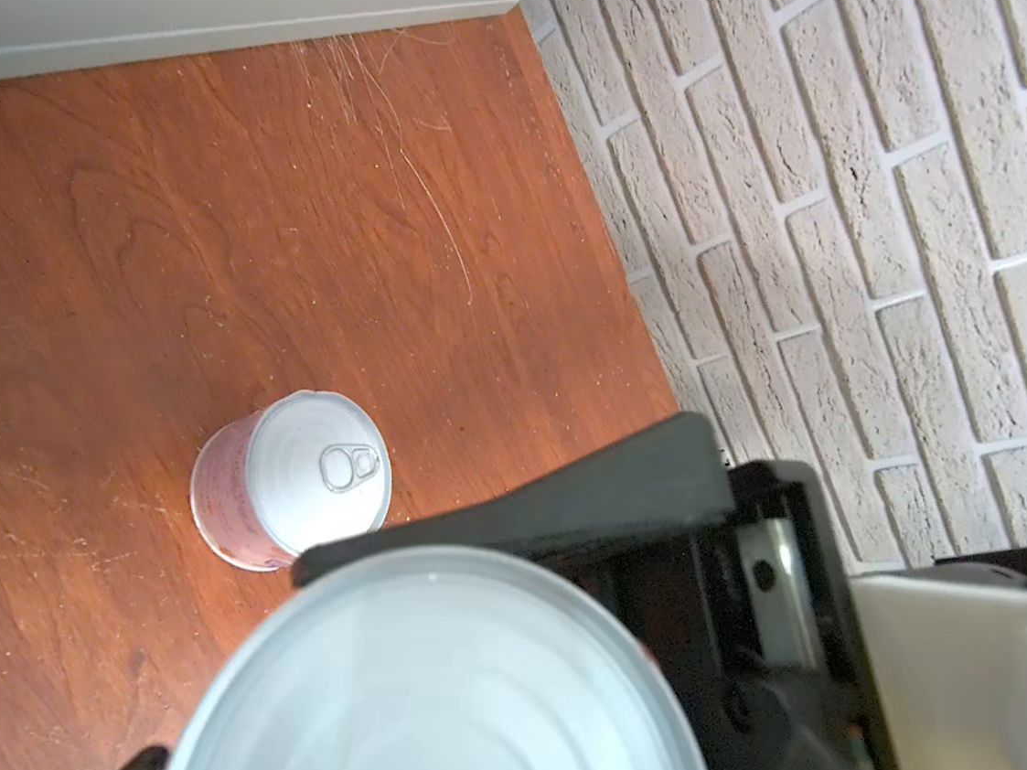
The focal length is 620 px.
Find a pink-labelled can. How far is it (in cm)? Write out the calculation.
Position in the image: (291, 480)
Edge pixels: (196, 521), (383, 440)
Span in the image = sqrt((383 - 196)^2 + (521 - 440)^2) = 204 px
Physical span: about 9.4 cm
Depth = focal length * physical span / span in the image = 620 * 9.4 / 204 = 28.6 cm
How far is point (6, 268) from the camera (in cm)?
26.4
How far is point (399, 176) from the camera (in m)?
0.447
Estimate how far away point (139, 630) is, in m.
0.273
